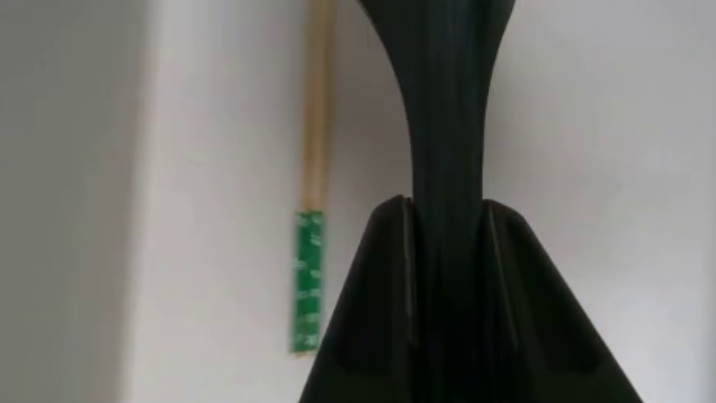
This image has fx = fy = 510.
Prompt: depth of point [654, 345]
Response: 0.253 metres

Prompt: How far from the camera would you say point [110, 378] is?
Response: 0.269 metres

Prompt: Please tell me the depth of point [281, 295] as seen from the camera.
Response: 0.280 metres

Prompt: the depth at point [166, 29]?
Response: 0.279 metres

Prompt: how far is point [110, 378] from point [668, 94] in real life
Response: 0.329 metres

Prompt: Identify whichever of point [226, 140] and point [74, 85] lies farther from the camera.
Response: Point [226, 140]

